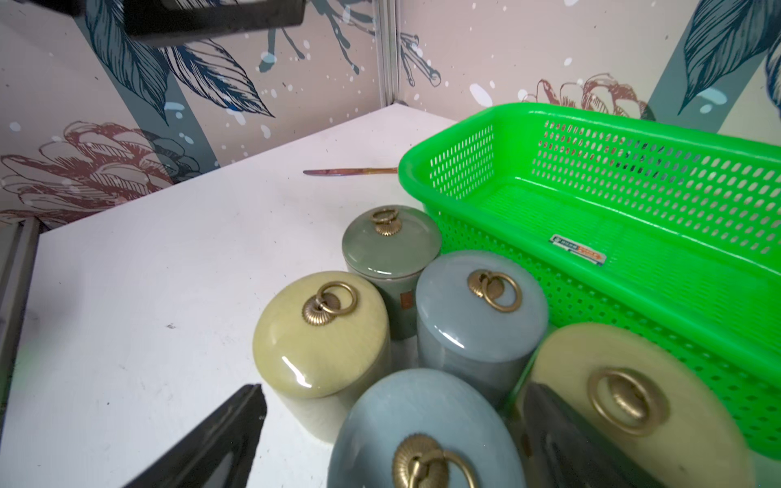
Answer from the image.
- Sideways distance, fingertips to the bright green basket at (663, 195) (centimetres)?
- right 30.4 cm
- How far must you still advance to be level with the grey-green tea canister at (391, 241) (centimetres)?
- about 11.7 cm
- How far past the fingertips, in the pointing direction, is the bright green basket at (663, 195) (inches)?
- about 9.3 in
